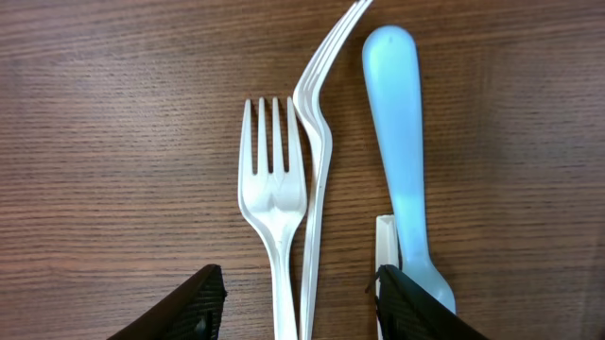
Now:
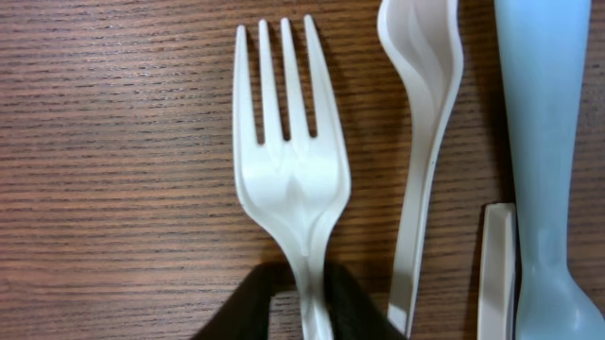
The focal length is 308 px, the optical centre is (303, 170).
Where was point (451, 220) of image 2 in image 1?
[354, 226]
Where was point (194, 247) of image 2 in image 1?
[183, 243]
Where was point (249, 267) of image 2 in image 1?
[219, 258]
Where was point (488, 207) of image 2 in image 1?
[377, 217]
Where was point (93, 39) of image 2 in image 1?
[124, 108]
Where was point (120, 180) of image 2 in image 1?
[135, 197]
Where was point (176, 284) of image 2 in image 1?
[169, 270]
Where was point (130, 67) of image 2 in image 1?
[147, 125]
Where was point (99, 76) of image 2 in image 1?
[126, 130]
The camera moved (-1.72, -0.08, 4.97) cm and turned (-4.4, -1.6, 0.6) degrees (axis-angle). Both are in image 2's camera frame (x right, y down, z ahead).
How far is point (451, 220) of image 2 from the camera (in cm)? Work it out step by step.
Match in image 1: (354, 226)
Lens distortion: small
Without the rotation = (354, 226) rotated by (4.4, 1.6, -0.6) degrees = (363, 201)
Parallax in x = 363 - 451 = -88 px
Pixels from centre = 363 - 303 = 60 px
Depth = (focal length · move right - pixels from centre · move ahead) / parallax = (308 · (-1.72) - 60 · 4.97) / (-88) = (-529.76 - 298.2) / (-88) = -827.96 / (-88) = 9.4 cm
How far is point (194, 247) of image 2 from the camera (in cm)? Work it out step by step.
Match in image 1: (183, 243)
Lens distortion: small
Without the rotation = (183, 243) rotated by (4.4, 1.6, -0.6) degrees = (195, 219)
Parallax in y = 219 - 247 = -28 px
Pixels from centre = 219 - 170 = 49 px
Depth = (focal length · move down - pixels from centre · move ahead) / parallax = (308 · (-0.08) - 49 · 4.97) / (-28) = (-24.64 - 243.53) / (-28) = -268.17 / (-28) = 9.6 cm
